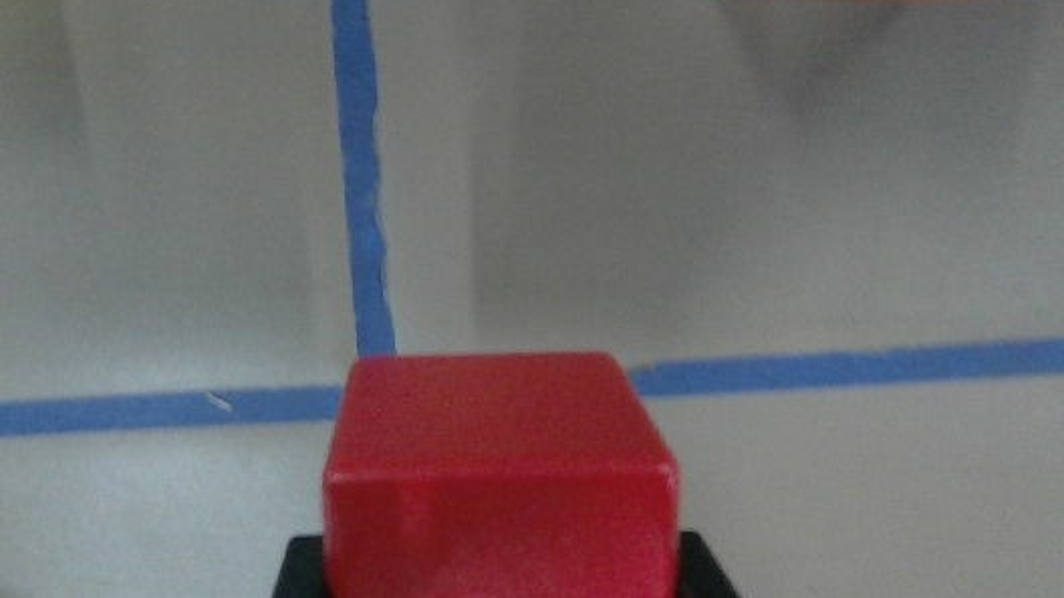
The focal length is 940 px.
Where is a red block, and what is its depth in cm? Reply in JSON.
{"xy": [502, 488], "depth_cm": 13.2}
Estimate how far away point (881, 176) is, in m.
0.224
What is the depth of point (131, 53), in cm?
22.3
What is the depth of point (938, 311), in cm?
23.2
